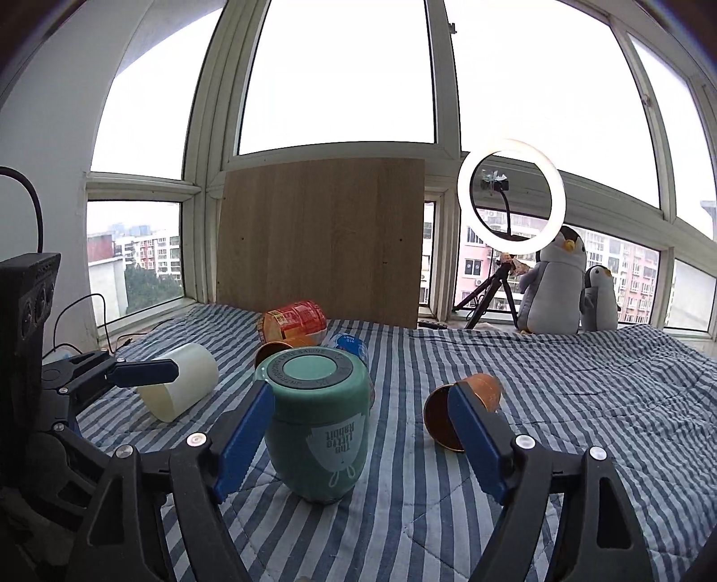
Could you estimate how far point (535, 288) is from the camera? 59.7 centimetres.
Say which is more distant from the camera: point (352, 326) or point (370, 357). Point (352, 326).
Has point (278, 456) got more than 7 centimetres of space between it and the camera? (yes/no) Yes.
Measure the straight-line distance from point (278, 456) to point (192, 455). 11.2 centimetres.
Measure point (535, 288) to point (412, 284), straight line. 32.5 centimetres.
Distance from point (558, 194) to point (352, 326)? 51.2 centimetres.
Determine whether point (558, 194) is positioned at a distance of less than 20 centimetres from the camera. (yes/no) No.
